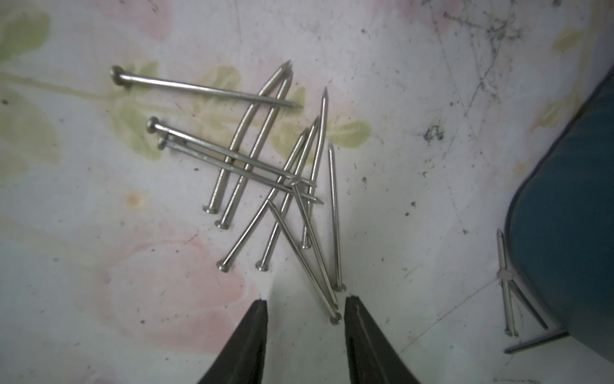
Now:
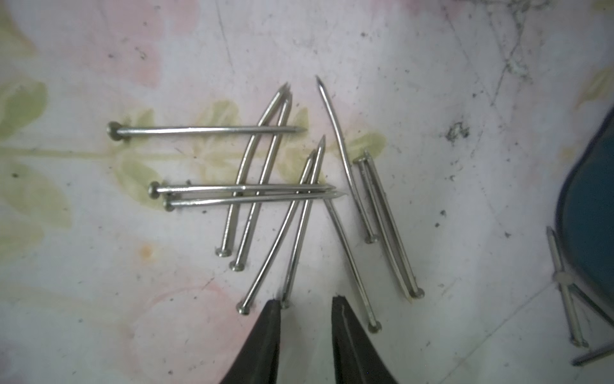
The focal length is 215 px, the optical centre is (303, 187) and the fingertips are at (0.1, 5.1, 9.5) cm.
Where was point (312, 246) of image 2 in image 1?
[295, 217]
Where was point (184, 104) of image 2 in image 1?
[189, 62]
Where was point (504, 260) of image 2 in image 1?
[459, 253]
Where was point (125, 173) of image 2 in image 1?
[122, 119]
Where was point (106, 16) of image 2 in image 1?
out of view
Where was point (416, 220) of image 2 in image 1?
[389, 206]
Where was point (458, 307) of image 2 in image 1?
[417, 291]
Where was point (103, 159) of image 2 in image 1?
[101, 102]
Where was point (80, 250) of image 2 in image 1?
[65, 188]
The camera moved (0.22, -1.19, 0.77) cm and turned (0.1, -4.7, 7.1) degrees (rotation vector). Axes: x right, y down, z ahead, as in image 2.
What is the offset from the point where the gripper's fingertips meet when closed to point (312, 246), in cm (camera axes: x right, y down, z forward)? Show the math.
Match in image 1: (295, 217)
Lens distortion: small
With the camera's turn undone = (295, 217) rotated by (-0.1, 4.7, -7.1) degrees = (316, 217)
Disparity in y = 217 - 246 = -29 px
Pixels from centre = 217 - 187 = 30 px
Depth = (focal length · move down - pixels from centre · move ahead) / disparity = (215 · (-1.19) - 30 · 0.77) / (-29) = (-255.85 - 23.1) / (-29) = -278.95 / (-29) = 9.6 cm
Right of the camera = (x - centre x) · depth / focal length = (312 - 303) · 9.6 / 215 = 0.4 cm
Down from the camera = (y - centre y) · depth / focal length = (246 - 187) · 9.6 / 215 = 2.6 cm
Offset = (right, down, depth) - fingertips = (0.4, 2.6, 9.6) - (0.1, 5.1, 9.5) = (0.3, -2.5, 0.1) cm
Between the fingers? no
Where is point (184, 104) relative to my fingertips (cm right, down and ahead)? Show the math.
Match in image 1: (189, 62)
Lens distortion: small, but non-square pixels can throw off triangulation
Depth ≈ 8.9 cm
Right of the camera ≈ -4.9 cm
Down from the camera ≈ -3.2 cm
Offset = (right, down, depth) - fingertips = (-4.9, -3.2, 8.9) - (0.1, 5.1, 9.5) = (-5.0, -8.3, -0.6) cm
Between the fingers? no
